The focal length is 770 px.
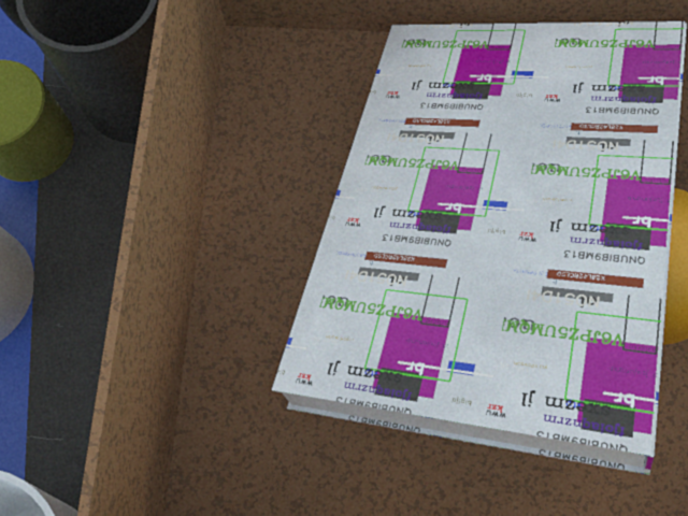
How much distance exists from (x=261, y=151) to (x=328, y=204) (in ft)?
0.171

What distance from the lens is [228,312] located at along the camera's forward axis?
42.0 cm

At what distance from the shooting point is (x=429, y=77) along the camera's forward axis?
39.8cm

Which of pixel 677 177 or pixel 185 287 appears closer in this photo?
pixel 185 287

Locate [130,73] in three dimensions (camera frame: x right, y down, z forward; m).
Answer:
(-0.109, -0.094, 0.391)

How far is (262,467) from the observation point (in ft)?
1.293

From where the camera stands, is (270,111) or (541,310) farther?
(270,111)

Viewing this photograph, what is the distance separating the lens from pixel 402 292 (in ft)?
1.092

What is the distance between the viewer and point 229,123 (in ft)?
1.497

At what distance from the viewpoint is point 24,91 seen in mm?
414

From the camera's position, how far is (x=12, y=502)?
37.0 cm

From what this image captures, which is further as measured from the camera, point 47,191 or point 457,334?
point 47,191

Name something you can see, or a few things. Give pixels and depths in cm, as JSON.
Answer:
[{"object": "cylinder", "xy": [10, 120], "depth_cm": 40.9}, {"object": "book", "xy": [502, 242], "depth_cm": 33.4}]

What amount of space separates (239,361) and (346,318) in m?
0.101

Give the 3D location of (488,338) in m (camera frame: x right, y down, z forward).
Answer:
(0.059, 0.032, 0.311)

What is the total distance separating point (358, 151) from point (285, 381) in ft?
0.409

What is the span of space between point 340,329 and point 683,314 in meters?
0.155

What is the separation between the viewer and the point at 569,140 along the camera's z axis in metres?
0.354
